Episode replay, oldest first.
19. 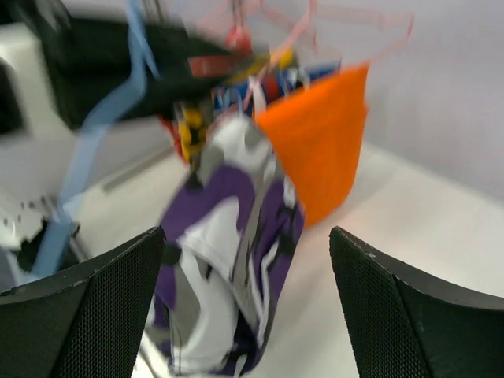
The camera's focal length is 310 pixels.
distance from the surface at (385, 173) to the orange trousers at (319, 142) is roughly 14.0in
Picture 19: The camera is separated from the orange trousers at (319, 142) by 19.8in.
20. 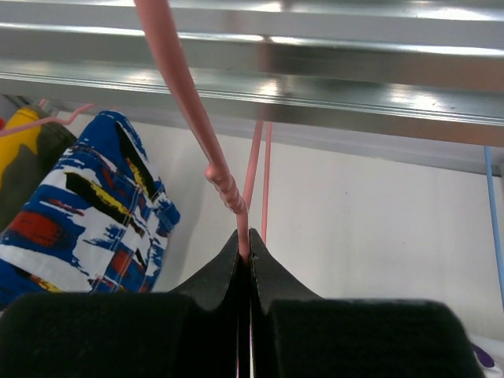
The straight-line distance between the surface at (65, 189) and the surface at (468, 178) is 26.1in.
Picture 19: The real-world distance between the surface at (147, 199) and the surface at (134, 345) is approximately 28.4in.
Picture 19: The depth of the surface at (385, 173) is 30.5in.
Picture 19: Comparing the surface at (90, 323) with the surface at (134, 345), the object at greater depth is the surface at (134, 345).
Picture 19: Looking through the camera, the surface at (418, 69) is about 25.6in away.
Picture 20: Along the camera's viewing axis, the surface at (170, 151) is 26.7in out.
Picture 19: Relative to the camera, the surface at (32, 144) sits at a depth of 29.3in.
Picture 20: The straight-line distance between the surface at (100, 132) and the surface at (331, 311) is 14.8in.
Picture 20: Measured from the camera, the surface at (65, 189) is 12.4in away.
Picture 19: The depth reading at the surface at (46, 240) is 21.2in.
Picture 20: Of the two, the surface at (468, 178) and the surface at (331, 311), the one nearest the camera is the surface at (331, 311).
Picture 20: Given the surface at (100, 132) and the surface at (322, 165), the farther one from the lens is the surface at (322, 165).
